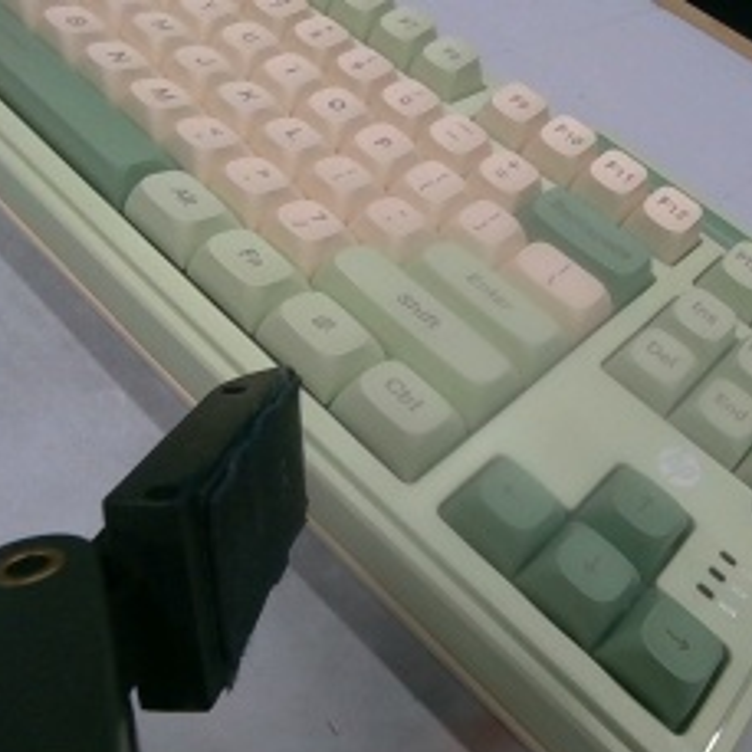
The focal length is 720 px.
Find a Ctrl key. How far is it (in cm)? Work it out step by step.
Position in the image: (392, 408)
Edges: (358, 376), (440, 458)
Apparent span = sqrt((440 - 358)^2 + (458 - 376)^2) = 116 px
True span: about 2.3 cm
Distance = focal length * true span / apparent span = 720 * 2.3 / 116 = 14.3 cm
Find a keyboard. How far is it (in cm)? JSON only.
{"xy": [330, 205], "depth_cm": 17.4}
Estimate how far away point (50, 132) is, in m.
0.169
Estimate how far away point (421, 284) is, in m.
0.166
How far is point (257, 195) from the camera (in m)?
0.165
